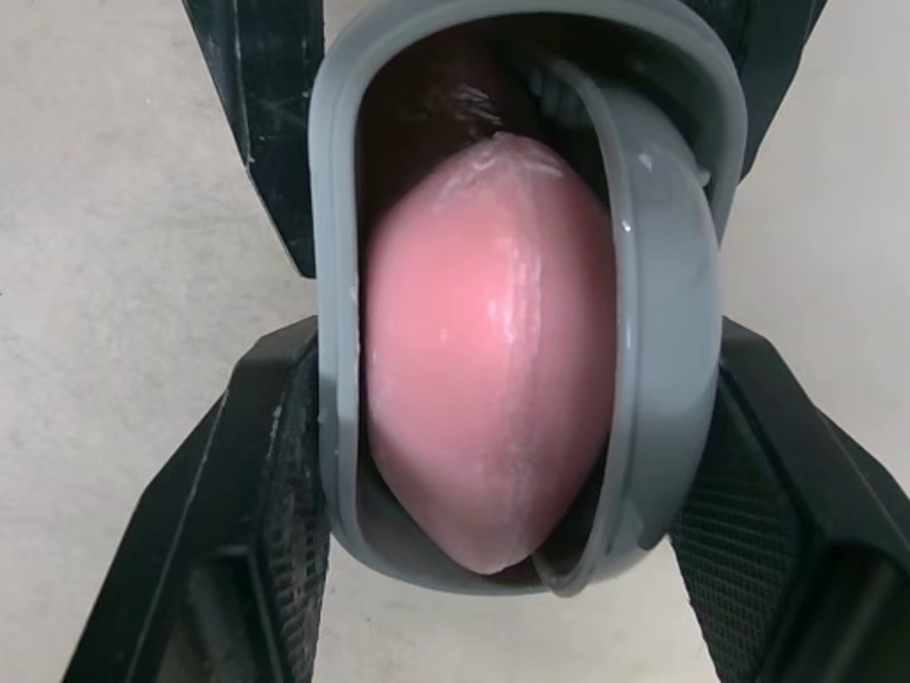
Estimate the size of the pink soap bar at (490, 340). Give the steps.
Physical span ≈ 4.2 cm
Edges: (490, 140), (490, 572)
Span in the image = 572 − 140 = 432 px
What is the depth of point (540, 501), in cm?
6.5
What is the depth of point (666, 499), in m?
0.067
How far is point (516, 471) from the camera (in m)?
0.063
